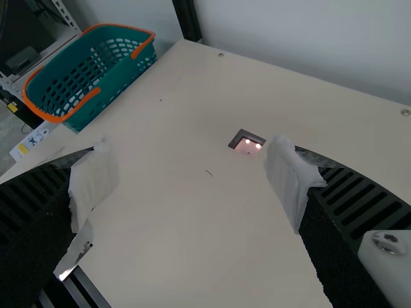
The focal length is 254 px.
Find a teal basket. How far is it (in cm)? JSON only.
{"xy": [122, 89], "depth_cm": 69.9}
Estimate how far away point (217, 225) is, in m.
0.45
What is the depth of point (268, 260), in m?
0.40
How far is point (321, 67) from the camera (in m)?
0.58
